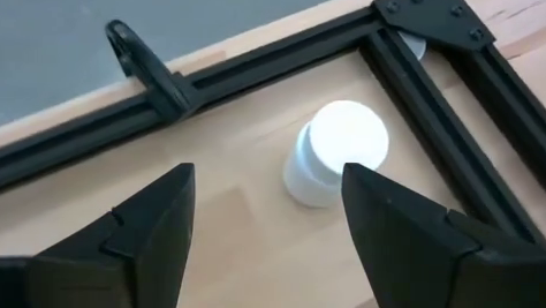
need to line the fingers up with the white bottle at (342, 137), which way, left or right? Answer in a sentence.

The lateral correction needed for the white bottle at (342, 137) is to the right.

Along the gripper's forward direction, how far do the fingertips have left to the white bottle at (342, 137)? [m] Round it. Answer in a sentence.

The fingertips would come level with the white bottle at (342, 137) after a forward move of 0.06 m.

